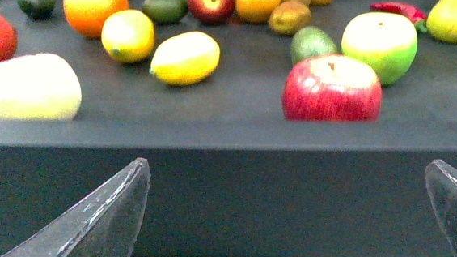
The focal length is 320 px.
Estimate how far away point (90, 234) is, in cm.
7.0
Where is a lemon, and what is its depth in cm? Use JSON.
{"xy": [186, 58], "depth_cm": 36.8}
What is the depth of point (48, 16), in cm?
60.3
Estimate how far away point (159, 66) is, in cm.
36.5
